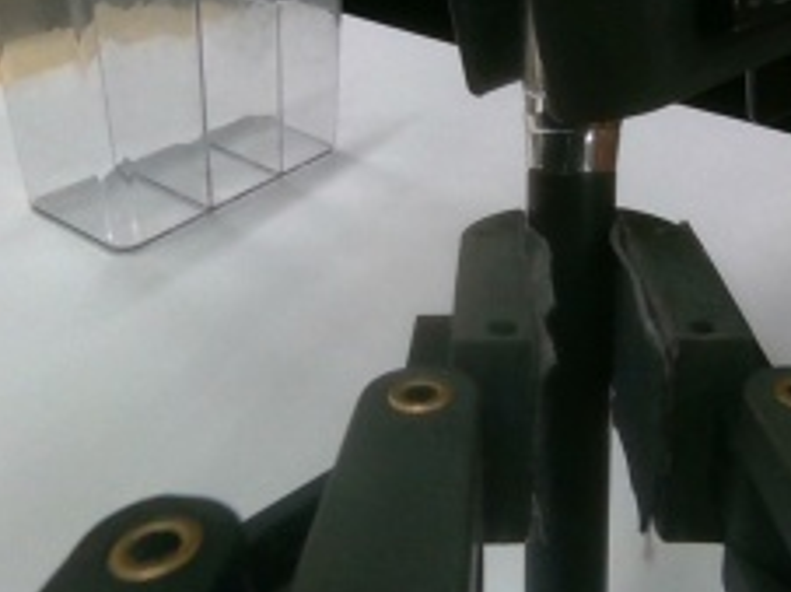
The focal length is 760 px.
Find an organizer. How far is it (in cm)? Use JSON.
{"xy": [166, 29], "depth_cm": 25.8}
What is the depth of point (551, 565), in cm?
9.0
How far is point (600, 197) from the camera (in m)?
0.085
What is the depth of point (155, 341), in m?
0.246
